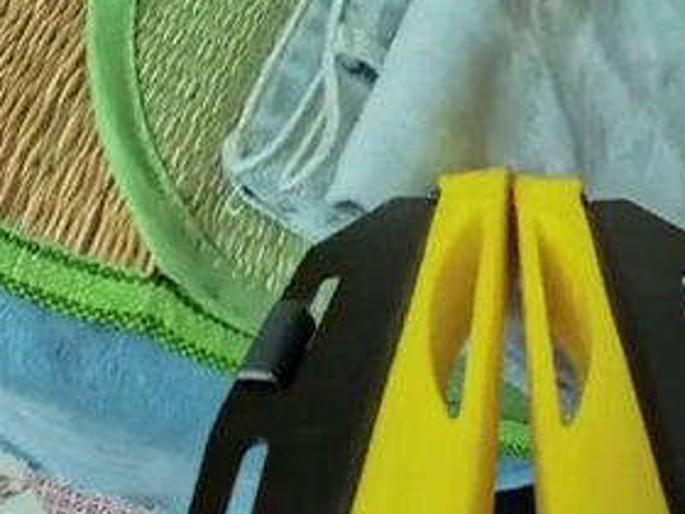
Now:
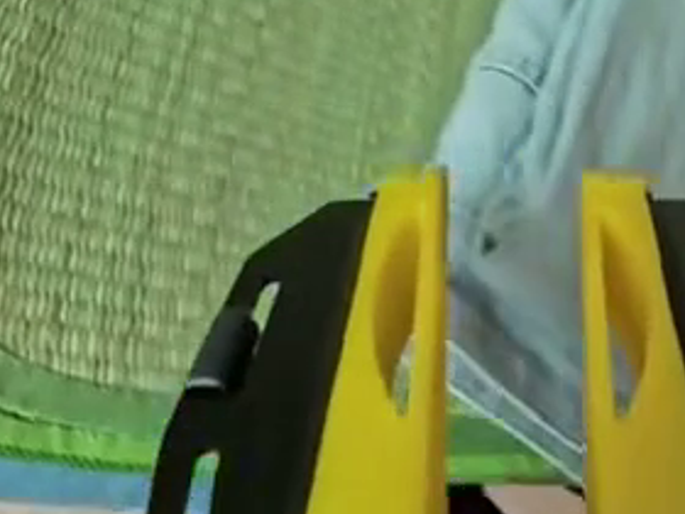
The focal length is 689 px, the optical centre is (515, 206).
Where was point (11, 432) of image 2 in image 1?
[217, 339]
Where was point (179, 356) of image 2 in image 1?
hidden
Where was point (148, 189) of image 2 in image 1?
hidden
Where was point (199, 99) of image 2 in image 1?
hidden
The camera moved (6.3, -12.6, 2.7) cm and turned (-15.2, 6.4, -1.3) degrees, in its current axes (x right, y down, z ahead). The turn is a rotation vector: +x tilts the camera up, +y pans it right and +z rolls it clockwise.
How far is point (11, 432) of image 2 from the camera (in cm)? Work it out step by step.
Same point in image 1: (217, 339)
Lens distortion: too large to triangulate
Depth by eye ≈ 26.0 cm
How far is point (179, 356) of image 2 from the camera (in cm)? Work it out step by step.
Same point in image 1: hidden, so can't triangulate
Depth by eye ≈ 32.7 cm
